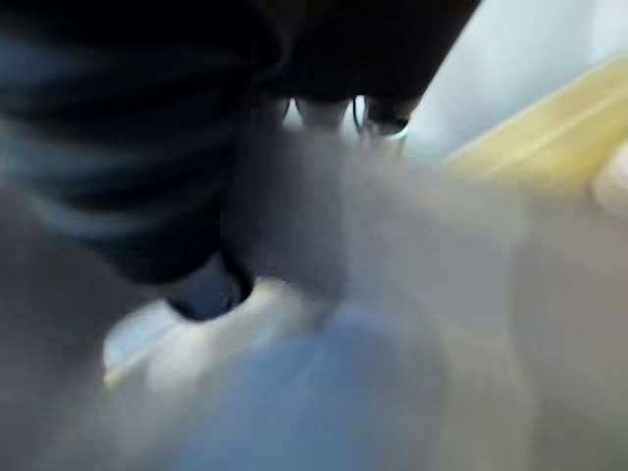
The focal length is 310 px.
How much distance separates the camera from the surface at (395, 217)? 0.102 m.
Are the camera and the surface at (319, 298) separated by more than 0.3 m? No.
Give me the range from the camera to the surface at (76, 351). I'd estimate 0.124 m.
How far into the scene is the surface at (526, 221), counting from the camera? 0.092 m.
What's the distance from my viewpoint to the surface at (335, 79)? About 0.069 m.
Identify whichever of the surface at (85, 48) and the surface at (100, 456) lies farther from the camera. That's the surface at (100, 456).
